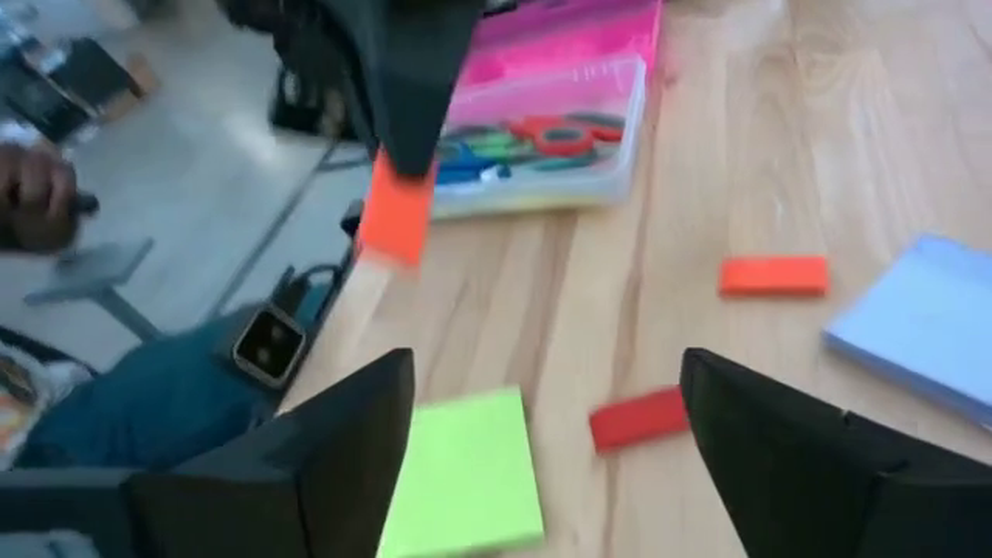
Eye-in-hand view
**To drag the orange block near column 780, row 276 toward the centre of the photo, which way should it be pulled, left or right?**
left

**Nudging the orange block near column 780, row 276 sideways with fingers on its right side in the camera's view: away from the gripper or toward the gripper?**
toward the gripper

